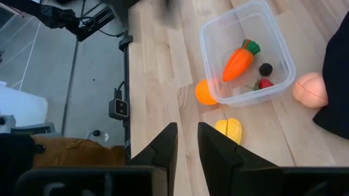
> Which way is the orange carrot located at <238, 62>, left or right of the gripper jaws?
That's right.
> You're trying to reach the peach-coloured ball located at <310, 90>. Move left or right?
Right for the peach-coloured ball located at <310, 90>.
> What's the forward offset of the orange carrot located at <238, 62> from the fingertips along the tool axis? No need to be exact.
Estimated 24 centimetres.
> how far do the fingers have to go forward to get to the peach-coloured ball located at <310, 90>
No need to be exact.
Still 15 centimetres.
